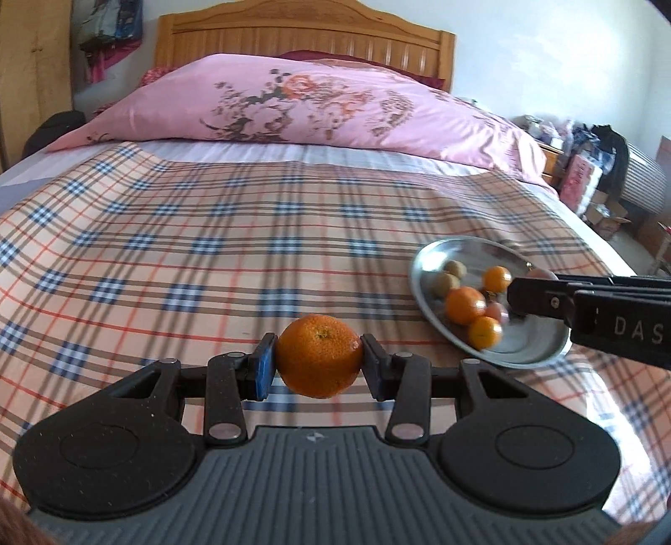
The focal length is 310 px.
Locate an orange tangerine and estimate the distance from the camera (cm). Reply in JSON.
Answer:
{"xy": [318, 356], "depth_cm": 12.2}

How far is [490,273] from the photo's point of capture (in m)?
0.337

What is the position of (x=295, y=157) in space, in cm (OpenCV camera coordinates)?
(-5.5, -25.2, 70.1)

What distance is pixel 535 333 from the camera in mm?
289

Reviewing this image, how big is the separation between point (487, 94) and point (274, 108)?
1845 mm

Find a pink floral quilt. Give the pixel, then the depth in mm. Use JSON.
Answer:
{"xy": [293, 105], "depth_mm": 741}

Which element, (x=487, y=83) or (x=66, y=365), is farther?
(x=487, y=83)

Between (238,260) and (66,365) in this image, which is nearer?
(66,365)

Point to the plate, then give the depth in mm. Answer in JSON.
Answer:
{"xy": [540, 348], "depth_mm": 265}

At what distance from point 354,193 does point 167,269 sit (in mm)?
318

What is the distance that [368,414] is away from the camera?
0.213 meters

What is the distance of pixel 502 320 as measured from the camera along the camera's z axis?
0.281 metres

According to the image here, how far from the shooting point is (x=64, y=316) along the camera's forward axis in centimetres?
25.1

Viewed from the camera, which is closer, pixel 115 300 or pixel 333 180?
pixel 115 300

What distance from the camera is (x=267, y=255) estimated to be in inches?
14.47

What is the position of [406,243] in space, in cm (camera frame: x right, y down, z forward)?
(11.6, -2.9, 40.8)

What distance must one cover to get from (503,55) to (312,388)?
250.1 centimetres

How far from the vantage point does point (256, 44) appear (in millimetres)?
1555

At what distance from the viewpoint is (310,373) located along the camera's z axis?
12.1 centimetres

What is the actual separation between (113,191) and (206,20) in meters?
1.739

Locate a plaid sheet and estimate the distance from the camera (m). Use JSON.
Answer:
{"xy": [189, 260], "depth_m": 0.354}
